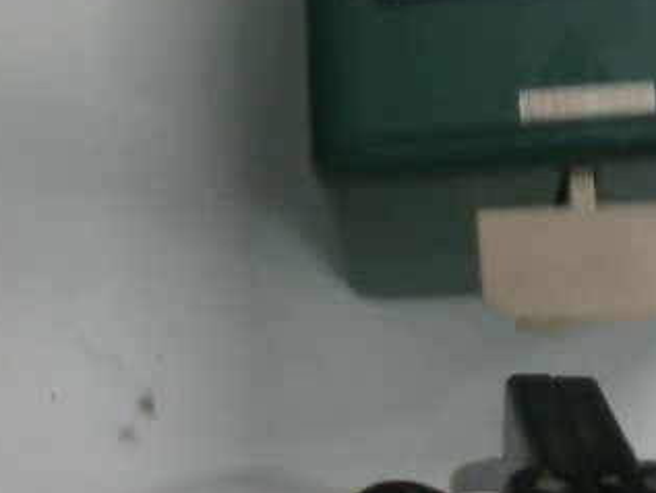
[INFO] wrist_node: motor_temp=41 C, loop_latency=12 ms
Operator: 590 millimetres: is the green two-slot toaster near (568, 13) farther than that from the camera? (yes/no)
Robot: no
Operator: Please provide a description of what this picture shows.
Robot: The picture shows part of a dark green, box-shaped object with a beige lever-like piece, set against a pale surface with a few small dark marks, and black gripper parts at the lower edge.
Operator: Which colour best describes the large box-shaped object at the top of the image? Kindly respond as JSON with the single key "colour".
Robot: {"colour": "dark green"}
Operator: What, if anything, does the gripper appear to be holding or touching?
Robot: The gripper does not appear to be holding or touching anything in view.
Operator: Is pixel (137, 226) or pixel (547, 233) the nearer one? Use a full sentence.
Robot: Comparing pixel (137, 226) and pixel (547, 233), the smaller distance from the camera belongs to pixel (547, 233).
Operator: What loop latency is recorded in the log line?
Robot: The recorded loop latency is 12 ms.
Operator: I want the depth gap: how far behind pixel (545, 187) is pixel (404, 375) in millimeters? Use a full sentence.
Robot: In this image, pixel (404, 375) is behind pixel (545, 187) by roughly 128 millimetres.
